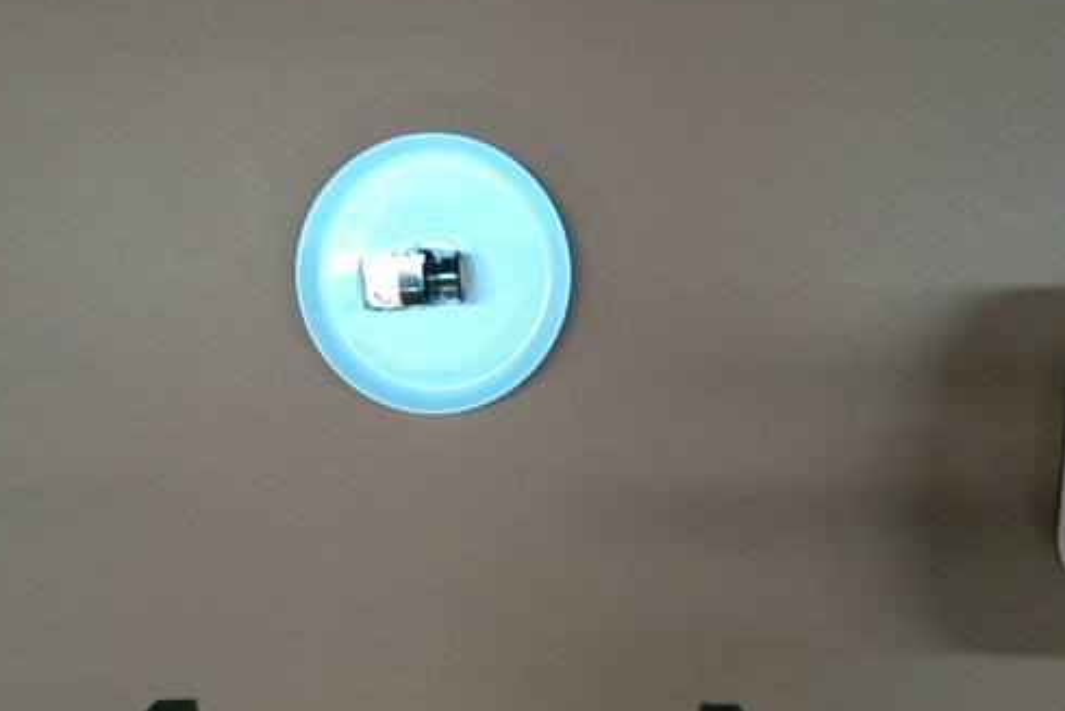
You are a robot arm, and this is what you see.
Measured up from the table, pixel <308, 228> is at 17 millimetres.
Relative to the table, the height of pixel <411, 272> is 16 millimetres.
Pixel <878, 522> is 0 millimetres above the table.
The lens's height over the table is 587 millimetres.
